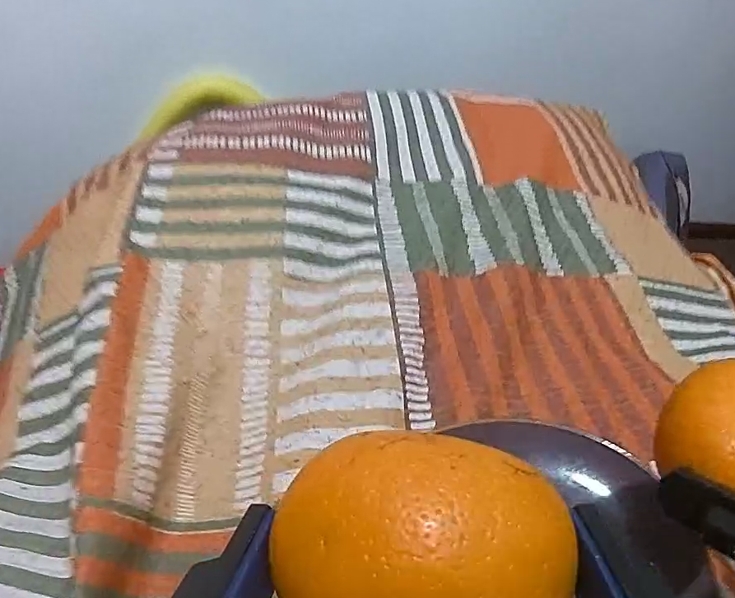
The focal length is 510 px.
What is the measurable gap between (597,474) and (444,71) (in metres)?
1.174

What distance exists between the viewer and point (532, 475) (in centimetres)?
9.5

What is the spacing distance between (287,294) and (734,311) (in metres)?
0.417

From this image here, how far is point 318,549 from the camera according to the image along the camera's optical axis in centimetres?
8.5

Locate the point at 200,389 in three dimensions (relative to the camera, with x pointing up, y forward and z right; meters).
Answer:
(-0.051, 0.291, -0.102)

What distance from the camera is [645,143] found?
142.7 cm

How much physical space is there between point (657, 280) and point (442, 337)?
0.229 meters

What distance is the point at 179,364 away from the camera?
0.290m

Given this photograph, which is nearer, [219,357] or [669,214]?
[219,357]

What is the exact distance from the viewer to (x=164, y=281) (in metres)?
0.337

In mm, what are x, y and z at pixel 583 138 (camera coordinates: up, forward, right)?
(205, 560, 255)

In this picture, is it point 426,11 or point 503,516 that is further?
point 426,11

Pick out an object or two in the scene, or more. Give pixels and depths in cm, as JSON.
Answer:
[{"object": "patchwork bedspread", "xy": [276, 310], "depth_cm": 34.2}]

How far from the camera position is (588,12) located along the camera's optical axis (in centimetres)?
112.9

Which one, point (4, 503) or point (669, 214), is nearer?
point (4, 503)

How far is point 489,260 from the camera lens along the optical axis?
1.262ft

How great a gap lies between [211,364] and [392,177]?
246 mm

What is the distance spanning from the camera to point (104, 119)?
105.4 cm
